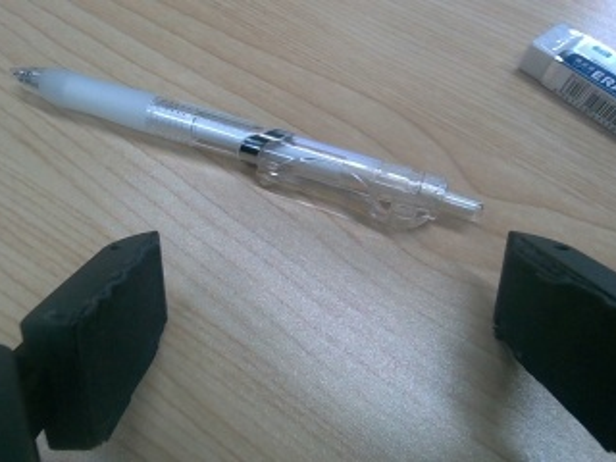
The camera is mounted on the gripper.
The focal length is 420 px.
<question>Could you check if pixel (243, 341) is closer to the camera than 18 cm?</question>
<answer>yes</answer>
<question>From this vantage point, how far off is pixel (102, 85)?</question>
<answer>around 12.5 cm</answer>
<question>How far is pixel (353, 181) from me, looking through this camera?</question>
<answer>around 11.2 cm</answer>
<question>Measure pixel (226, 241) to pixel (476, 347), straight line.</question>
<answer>around 6.8 cm</answer>
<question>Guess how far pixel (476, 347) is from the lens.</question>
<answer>around 10.0 cm</answer>
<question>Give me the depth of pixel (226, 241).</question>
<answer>around 11.2 cm</answer>
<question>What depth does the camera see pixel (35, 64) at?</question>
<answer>around 14.2 cm</answer>
